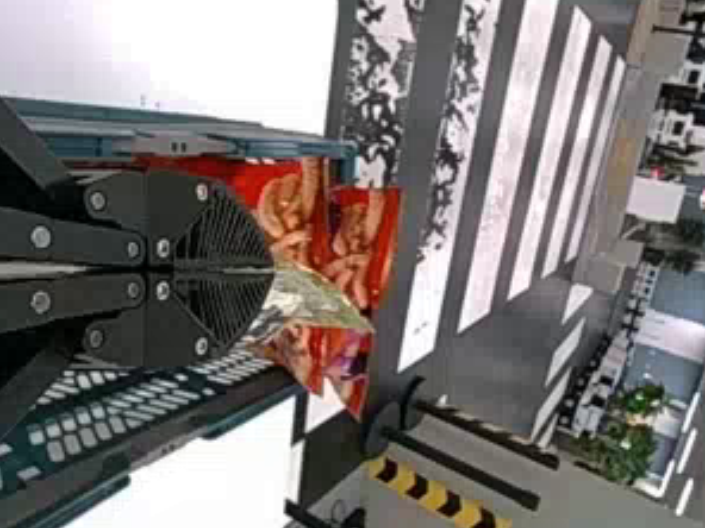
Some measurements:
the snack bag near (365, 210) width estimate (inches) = 1.7
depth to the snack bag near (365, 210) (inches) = 13.6
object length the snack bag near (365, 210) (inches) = 3.1
